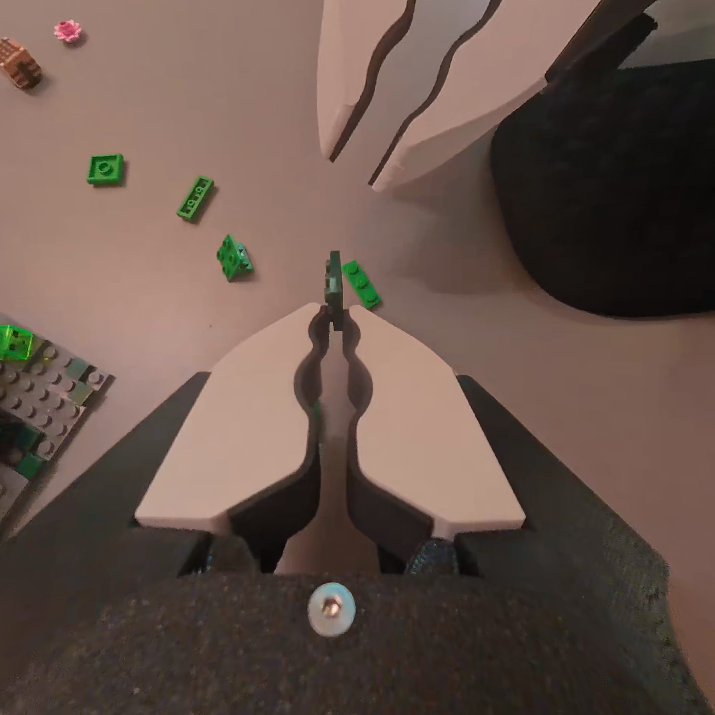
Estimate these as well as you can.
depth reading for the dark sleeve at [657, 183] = 17.9 centimetres
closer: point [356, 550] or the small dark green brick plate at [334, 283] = the small dark green brick plate at [334, 283]
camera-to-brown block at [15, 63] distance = 19.2 centimetres
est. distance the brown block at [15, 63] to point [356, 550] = 29.5 centimetres
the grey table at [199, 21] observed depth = 22.1 centimetres
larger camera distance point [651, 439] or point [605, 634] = point [651, 439]
